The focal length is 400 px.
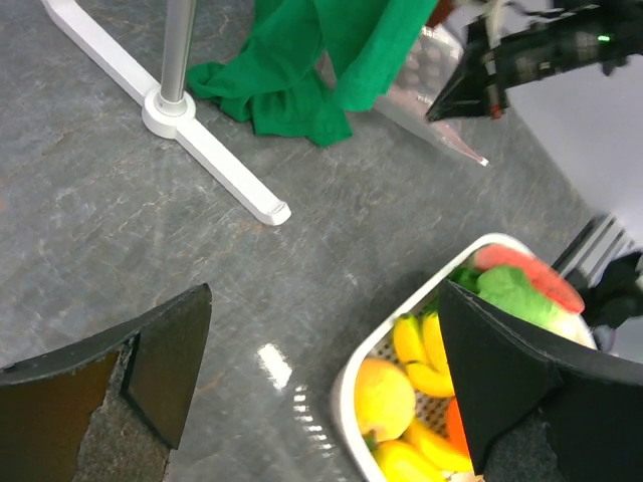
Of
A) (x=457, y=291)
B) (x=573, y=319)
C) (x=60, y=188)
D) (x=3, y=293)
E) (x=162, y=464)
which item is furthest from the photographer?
(x=573, y=319)

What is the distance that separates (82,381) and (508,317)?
0.331 ft

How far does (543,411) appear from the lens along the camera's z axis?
0.249 feet

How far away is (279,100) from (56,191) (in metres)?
0.281

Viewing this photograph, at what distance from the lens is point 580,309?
1.541 feet

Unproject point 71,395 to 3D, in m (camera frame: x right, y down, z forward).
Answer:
(-0.046, 0.027, 0.070)

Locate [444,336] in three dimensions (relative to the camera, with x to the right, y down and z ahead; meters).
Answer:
(0.042, 0.034, 0.141)

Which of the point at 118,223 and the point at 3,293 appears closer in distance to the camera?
the point at 3,293

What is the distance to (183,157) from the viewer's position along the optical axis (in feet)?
1.523

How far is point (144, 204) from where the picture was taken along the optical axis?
426 mm

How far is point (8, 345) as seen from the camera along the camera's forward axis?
336 millimetres

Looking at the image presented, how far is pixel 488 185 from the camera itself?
0.678 metres

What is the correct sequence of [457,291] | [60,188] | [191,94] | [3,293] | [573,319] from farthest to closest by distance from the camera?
[191,94] → [573,319] → [60,188] → [3,293] → [457,291]

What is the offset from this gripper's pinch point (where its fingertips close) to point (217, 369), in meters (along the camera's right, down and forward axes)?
(-0.110, 0.110, 0.248)

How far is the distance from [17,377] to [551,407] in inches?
3.80

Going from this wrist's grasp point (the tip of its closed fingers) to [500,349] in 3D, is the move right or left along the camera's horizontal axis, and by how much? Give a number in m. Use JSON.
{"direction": "right", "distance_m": 0.043}

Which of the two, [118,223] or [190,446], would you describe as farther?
[118,223]

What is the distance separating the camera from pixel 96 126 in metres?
0.434

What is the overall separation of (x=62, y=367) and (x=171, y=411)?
1.75 inches

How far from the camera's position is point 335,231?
515 mm

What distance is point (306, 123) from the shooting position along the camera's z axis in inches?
21.21

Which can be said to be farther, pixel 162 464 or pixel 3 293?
pixel 3 293

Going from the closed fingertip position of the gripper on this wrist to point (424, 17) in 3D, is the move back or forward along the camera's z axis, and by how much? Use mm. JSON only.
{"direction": "forward", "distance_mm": 88}

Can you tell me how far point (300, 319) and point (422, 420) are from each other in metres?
0.179

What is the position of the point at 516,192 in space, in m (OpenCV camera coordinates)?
(0.341, -0.090, 0.704)

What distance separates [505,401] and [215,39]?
58.4 centimetres

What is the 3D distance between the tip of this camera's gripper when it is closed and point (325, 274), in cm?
33.8
